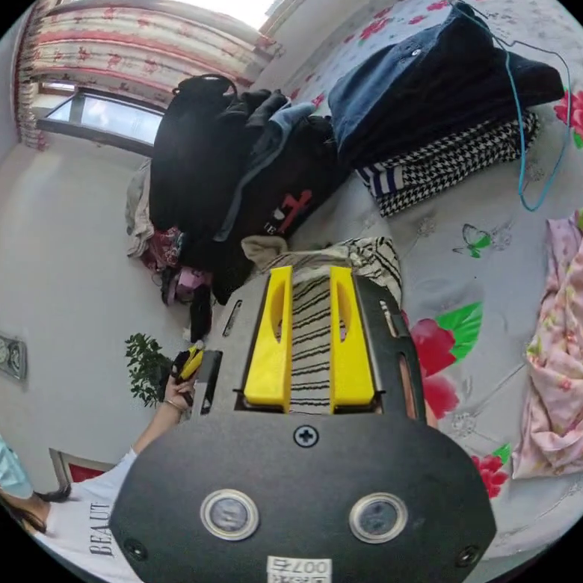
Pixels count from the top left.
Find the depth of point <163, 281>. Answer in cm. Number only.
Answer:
141.1
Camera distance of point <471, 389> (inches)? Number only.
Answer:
7.5
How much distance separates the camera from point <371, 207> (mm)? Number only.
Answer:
392
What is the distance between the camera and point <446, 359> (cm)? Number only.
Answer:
23.0
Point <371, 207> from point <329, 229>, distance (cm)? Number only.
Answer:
12.5
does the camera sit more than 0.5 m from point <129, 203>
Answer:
yep
